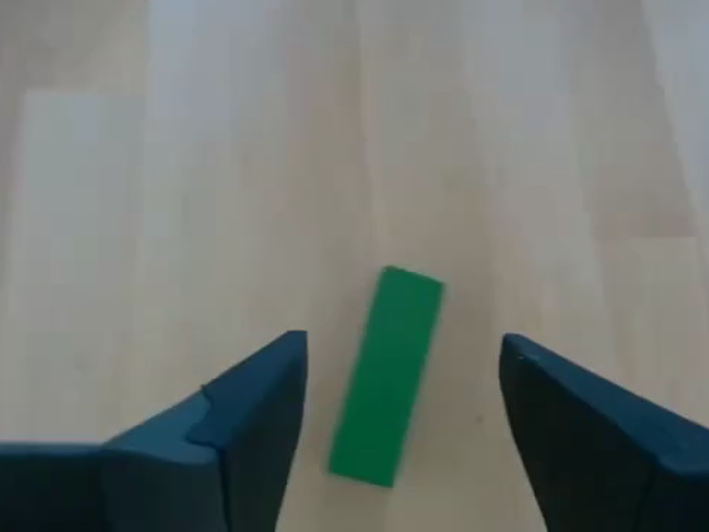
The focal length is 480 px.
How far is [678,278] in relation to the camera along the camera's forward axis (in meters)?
0.21

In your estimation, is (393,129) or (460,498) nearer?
(460,498)

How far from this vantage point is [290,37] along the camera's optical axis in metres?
0.23

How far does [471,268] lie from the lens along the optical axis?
207 mm

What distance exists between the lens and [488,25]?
0.24m

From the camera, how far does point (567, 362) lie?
0.09m

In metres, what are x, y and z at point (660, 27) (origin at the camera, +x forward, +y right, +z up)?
(0.250, 0.163, 0.127)

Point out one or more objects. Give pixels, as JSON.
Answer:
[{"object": "green block", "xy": [386, 374]}]

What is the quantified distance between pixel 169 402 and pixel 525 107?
20.6cm

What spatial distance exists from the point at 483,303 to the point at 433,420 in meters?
0.05

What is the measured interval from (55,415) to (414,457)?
0.450 ft

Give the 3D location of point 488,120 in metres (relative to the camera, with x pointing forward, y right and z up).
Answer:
(0.226, 0.064, 0.069)

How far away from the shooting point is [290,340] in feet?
0.33

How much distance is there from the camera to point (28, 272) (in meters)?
0.19

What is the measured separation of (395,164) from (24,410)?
0.586 ft

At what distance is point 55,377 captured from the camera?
0.18 meters

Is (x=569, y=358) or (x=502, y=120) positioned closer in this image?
(x=569, y=358)
